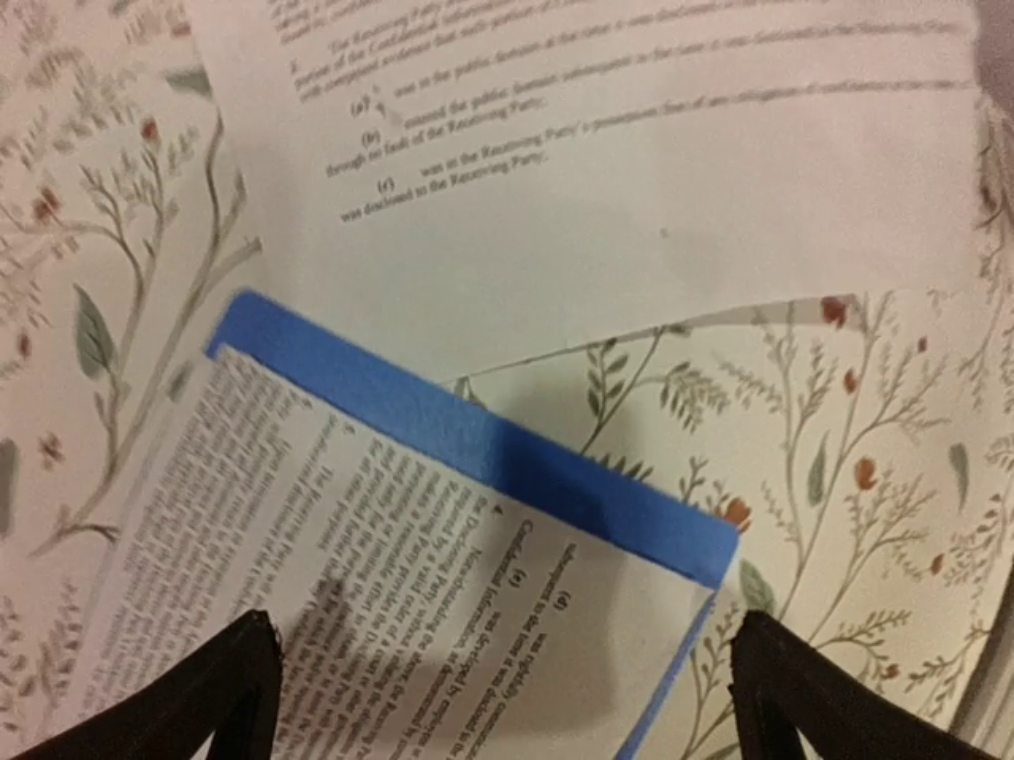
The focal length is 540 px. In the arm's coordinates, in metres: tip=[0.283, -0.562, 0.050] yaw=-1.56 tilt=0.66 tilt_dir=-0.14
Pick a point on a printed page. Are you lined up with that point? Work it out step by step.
Printed page: at (396, 586)
Where the gripper would land, going straight down: (487, 607)
Gap right in the image ≈ -0.024 m
Gap up in the image ≈ 0.005 m
Image right, in the arm's axes = (cos(yaw), sin(yaw)) = (cos(-1.56), sin(-1.56)) = (0.011, -1.000)
Image up, in the arm's axes = (-sin(yaw), cos(yaw)) = (1.000, 0.011)
Move = gap right × image right + gap up × image up = -0.024 × (0.011, -1.000) + 0.005 × (1.000, 0.011) = (0.005, 0.024) m
Goal = tip + move = (0.283, -0.562) + (0.005, 0.024) = (0.288, -0.538) m
Length of the move = √(0.005² + 0.024²) = 0.025 m
Lined up (within 0.02 m)? 0.025 ≥ 0.02, so no
